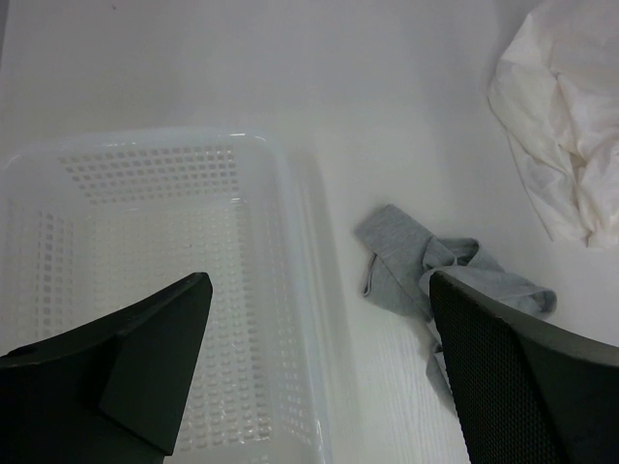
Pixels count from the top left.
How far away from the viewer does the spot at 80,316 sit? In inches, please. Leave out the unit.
15.3
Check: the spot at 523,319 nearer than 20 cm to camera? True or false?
True
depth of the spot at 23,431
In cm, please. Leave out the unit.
6.1
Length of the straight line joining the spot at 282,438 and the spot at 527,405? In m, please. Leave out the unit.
0.349
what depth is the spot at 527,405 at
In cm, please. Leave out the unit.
7.9
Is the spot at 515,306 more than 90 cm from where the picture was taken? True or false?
False
